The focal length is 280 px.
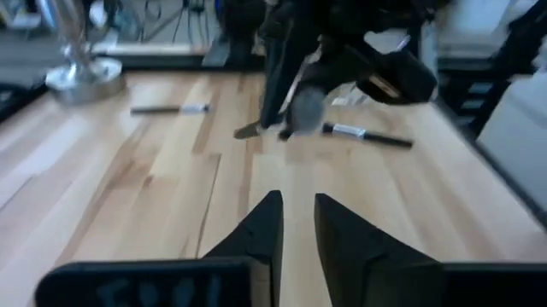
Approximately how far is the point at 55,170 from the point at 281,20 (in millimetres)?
356

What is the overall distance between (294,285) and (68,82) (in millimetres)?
515

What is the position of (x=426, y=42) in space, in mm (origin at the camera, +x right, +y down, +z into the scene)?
(296, -225, 540)

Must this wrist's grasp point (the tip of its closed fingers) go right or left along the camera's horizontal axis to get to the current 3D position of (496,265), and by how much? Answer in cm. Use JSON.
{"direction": "right", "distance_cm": 2.0}

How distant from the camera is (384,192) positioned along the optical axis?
33.2 cm

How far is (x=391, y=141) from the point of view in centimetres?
40.3

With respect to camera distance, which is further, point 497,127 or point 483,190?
point 497,127

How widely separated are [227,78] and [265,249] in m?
0.559

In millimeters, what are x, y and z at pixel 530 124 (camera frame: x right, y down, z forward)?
(1908, -240, 2053)

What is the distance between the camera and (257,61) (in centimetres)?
60.2

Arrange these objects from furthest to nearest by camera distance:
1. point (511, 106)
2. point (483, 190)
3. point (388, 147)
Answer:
point (511, 106), point (388, 147), point (483, 190)

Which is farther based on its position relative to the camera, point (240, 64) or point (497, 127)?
point (497, 127)

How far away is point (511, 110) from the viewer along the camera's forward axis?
7.256 ft

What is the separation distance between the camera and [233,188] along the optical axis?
0.333 meters

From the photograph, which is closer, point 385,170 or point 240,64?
point 385,170

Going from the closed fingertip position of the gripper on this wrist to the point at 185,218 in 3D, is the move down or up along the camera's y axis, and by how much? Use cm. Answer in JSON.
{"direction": "down", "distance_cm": 4.9}

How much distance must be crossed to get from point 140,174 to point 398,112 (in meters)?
0.419

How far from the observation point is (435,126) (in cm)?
44.6

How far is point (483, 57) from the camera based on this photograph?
25.19 inches

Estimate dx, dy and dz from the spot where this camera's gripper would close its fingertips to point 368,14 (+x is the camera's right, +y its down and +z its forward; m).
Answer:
(0.051, -0.113, 0.072)

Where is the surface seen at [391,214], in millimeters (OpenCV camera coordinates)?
(128, 65, 305)

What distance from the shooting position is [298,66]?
0.183m

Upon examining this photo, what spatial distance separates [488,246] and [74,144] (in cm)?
53.1

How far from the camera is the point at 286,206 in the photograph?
312 mm

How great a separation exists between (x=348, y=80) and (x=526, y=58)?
0.646m

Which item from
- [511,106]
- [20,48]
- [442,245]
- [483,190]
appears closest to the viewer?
[442,245]

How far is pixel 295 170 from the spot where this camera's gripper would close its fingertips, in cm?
25.2
